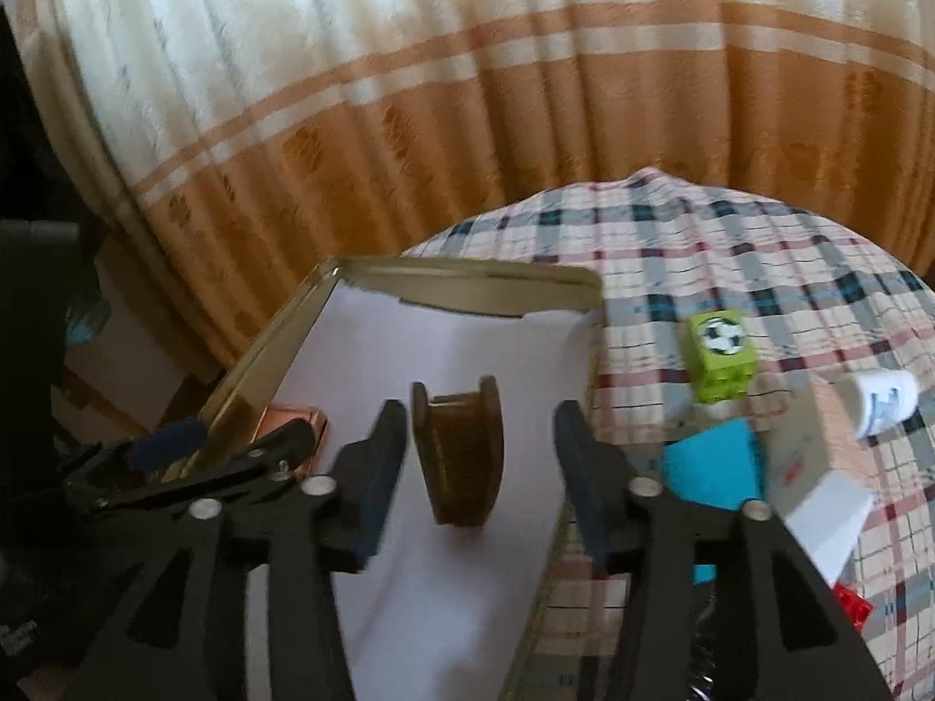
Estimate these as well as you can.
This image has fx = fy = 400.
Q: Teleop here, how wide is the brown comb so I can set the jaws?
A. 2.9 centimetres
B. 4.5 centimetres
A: A
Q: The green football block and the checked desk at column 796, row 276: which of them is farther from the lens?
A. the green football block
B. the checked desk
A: B
